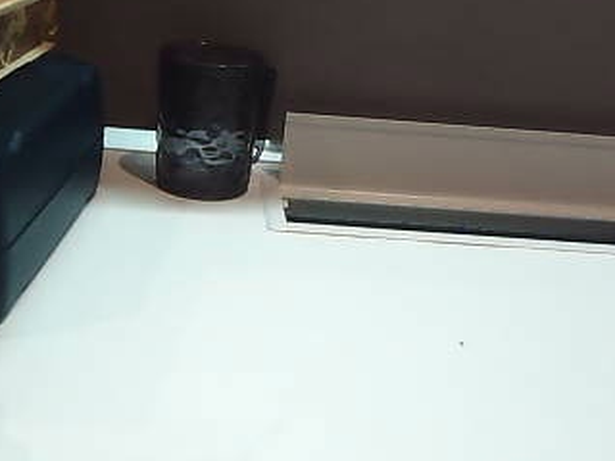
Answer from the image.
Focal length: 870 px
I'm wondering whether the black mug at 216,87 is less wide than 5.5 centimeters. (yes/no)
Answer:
No
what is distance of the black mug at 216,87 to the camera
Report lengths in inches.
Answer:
About 24.4 inches
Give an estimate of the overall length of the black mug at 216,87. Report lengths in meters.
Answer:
About 0.111 meters
